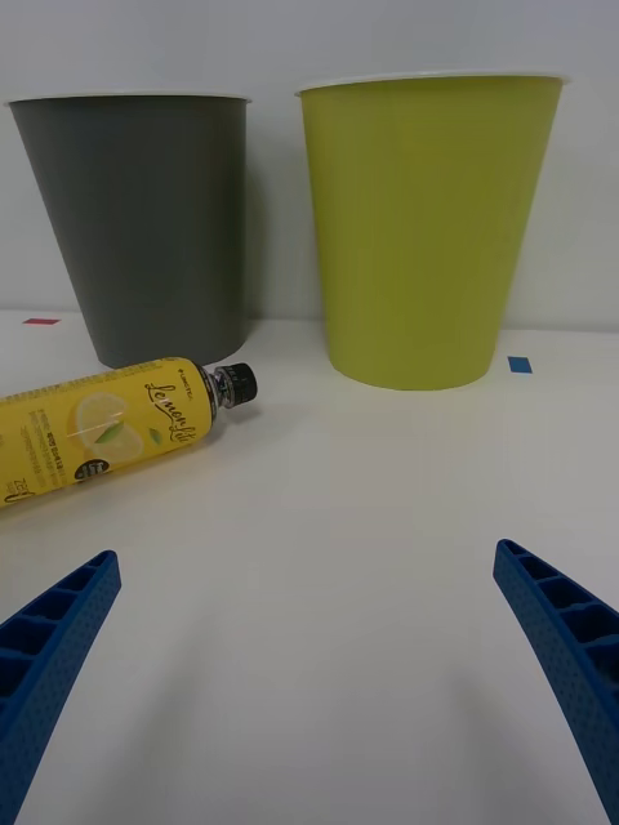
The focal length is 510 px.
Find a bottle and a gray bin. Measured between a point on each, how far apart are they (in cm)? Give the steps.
Bottle: pixel (54, 436), depth ≈ 29.5 cm
Gray bin: pixel (148, 222), depth ≈ 41.5 cm
Offset in the image plane ≈ 17.2 cm
Depth offset = 41.5 - 29.5 = 12.0 cm
Total distance = √(offset in the image plane² + depth offset²) = √(17.2² + 12.0²) = 21.0 cm
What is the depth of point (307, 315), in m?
0.614
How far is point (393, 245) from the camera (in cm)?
37.7
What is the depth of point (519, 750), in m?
0.183
